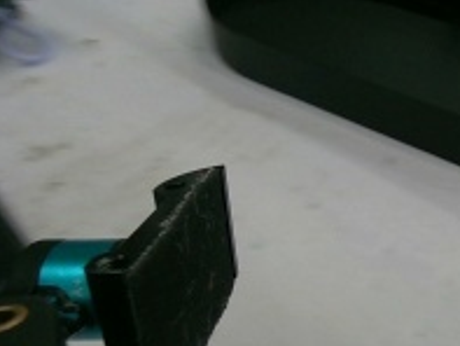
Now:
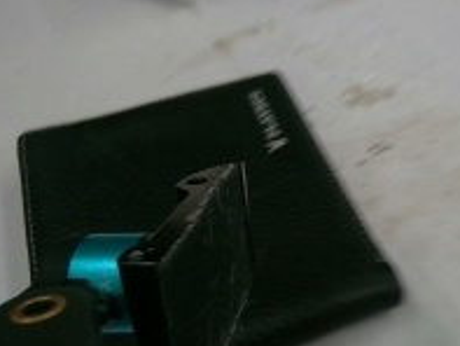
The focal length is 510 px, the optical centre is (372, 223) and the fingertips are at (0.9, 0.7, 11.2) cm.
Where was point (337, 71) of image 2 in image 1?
[20, 137]
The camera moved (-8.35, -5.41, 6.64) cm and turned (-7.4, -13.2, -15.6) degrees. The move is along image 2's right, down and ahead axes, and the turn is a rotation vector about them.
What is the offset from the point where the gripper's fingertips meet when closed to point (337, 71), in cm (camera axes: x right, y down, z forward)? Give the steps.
Same point in image 1: (20, 137)
Lens distortion: small
Corrected for the turn = (20, 137) rotated by (7.4, 13.2, 15.6) degrees = (201, 11)
Disparity in x = 201 - 337 = -136 px
Pixels from centre = 201 - 372 = -171 px
Depth = (focal length * move right - pixels from centre * move ahead) / disparity = (510 * (-8.35) - (-171) * 6.64) / (-136) = (-4258.5 - (-1135.44)) / (-136) = -3123.06 / (-136) = 23.0 cm
Right of the camera = (x - centre x) * depth / focal length = (337 - 372) * 23.0 / 510 = -1.6 cm
Down from the camera = (y - centre y) * depth / focal length = (71 - 223) * 23.0 / 510 = -6.9 cm
From the fingertips = (right, down, depth) - fingertips = (-1.6, -6.9, 23.0) - (0.9, 0.7, 11.2) = (-2.5, -7.6, 11.8) cm
Would closing now pinch that exact spot? no
